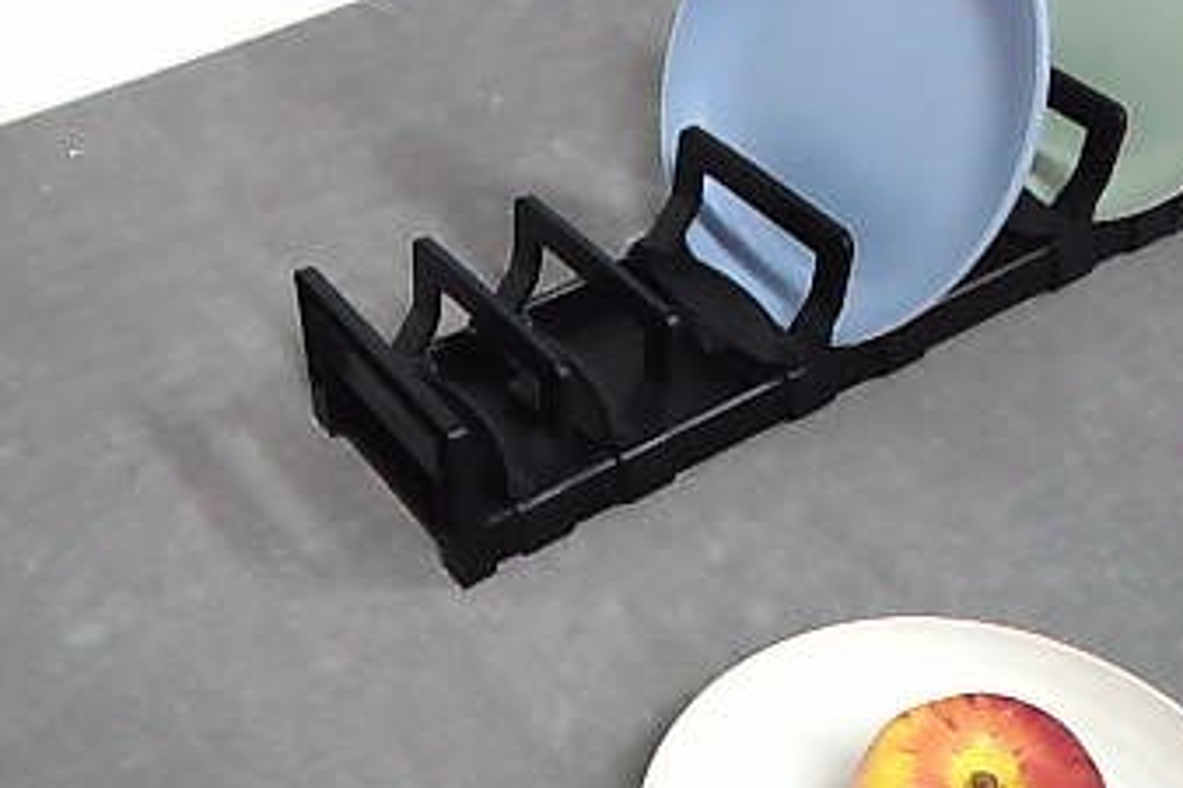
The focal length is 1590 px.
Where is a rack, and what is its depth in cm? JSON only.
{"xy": [575, 394], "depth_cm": 62.8}
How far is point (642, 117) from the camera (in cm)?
81.4
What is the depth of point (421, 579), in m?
0.609
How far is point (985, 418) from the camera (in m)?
0.651
